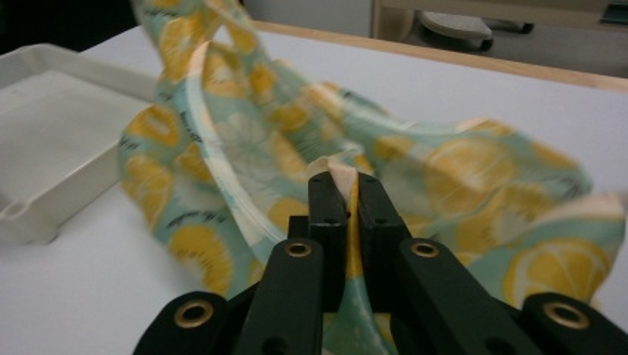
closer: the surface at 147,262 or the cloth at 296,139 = cloth at 296,139
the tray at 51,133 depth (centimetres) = 35.5
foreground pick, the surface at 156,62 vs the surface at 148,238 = surface at 148,238
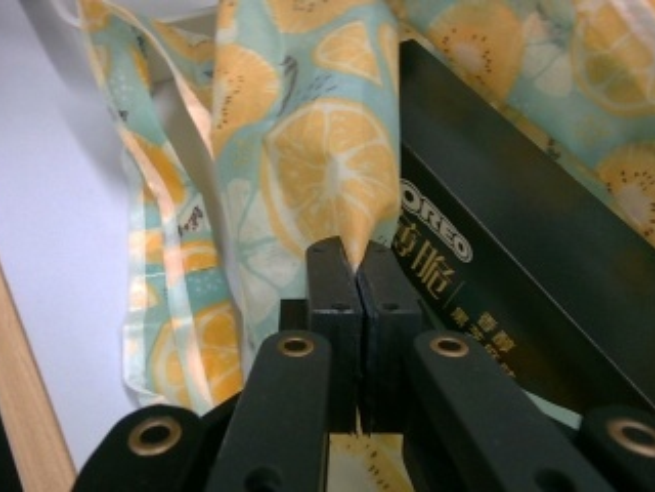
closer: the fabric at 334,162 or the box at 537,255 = fabric
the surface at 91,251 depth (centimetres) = 17.3
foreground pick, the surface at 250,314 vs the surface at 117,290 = surface at 250,314
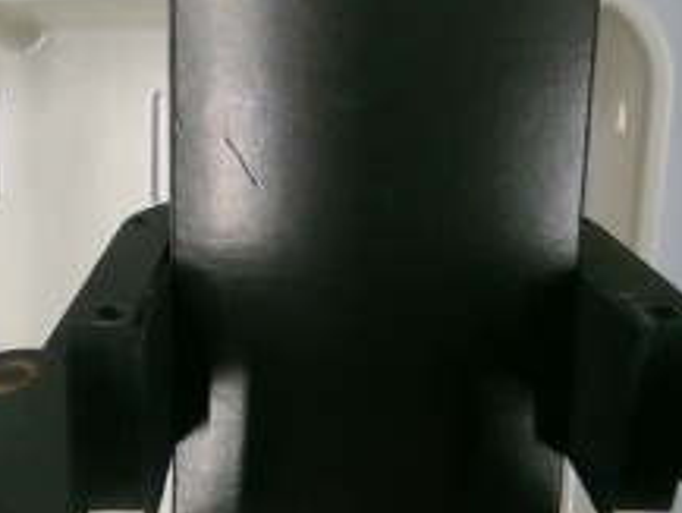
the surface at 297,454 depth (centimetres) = 8.6
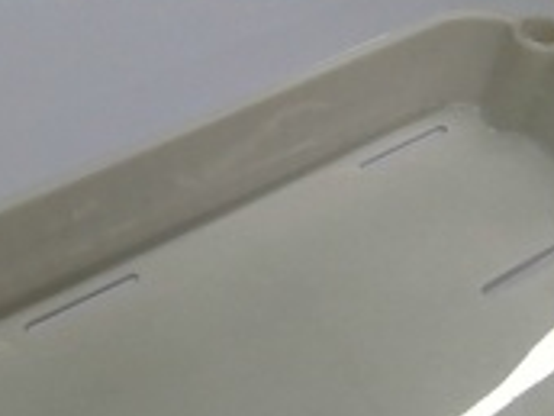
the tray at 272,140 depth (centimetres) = 21.5
